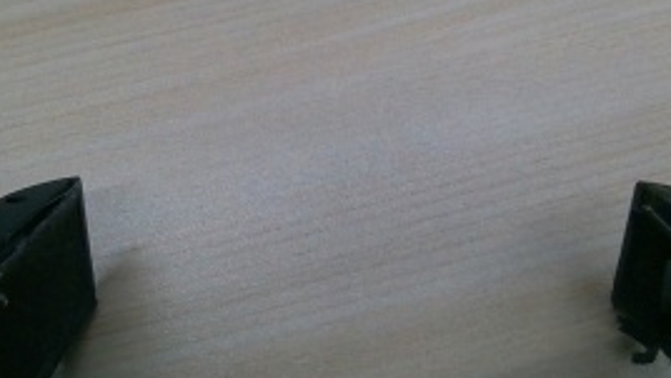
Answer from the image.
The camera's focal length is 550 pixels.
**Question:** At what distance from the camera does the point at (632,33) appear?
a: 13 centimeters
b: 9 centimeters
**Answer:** a

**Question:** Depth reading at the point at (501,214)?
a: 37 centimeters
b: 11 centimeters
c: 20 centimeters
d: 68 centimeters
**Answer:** b

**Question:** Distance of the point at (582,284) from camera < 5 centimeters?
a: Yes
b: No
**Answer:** b

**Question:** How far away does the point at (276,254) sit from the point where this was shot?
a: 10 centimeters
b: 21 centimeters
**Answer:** a

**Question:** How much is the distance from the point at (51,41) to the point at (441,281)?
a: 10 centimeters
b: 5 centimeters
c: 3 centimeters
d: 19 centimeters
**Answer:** a

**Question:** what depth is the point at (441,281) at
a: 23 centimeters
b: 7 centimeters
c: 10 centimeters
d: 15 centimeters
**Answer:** c

